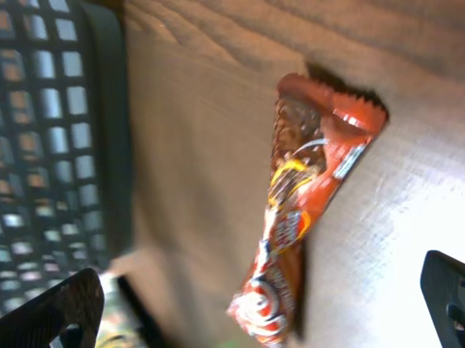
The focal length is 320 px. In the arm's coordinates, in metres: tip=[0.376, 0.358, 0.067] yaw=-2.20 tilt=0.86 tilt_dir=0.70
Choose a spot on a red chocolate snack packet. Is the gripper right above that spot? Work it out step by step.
Red chocolate snack packet: at (328, 124)
Spot straight below the gripper: (375, 222)
Offset right in the image ≈ -0.020 m
Offset up in the image ≈ 0.044 m
Image right, in the arm's axes = (cos(yaw), sin(yaw)) = (cos(-2.20), sin(-2.20)) = (-0.589, -0.808)
Image up, in the arm's axes = (-sin(yaw), cos(yaw)) = (0.808, -0.589)
Move = offset right × image right + offset up × image up = -0.020 × (-0.589, -0.808) + 0.044 × (0.808, -0.589) = (0.047, -0.010) m
Goal = tip + move = (0.376, 0.358) + (0.047, -0.010) = (0.423, 0.348) m
Length of the move = √(0.047² + (-0.010)²) = 0.048 m
Lined up (within 0.02 m)? 0.048 ≥ 0.02, so no
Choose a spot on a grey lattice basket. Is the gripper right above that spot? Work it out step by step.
Grey lattice basket: at (29, 114)
Spot straight below the gripper: (375, 222)
Offset right in the image ≈ -0.255 m
Offset up in the image ≈ 0.039 m
Image right, in the arm's axes = (cos(yaw), sin(yaw)) = (cos(-2.20), sin(-2.20)) = (-0.589, -0.808)
Image up, in the arm's axes = (-sin(yaw), cos(yaw)) = (0.808, -0.589)
Move = offset right × image right + offset up × image up = -0.255 × (-0.589, -0.808) + 0.039 × (0.808, -0.589) = (0.182, 0.183) m
Goal = tip + move = (0.376, 0.358) + (0.182, 0.183) = (0.558, 0.541) m
Length of the move = √(0.182² + 0.183²) = 0.258 m
Lined up (within 0.02 m)? 0.258 ≥ 0.02, so no
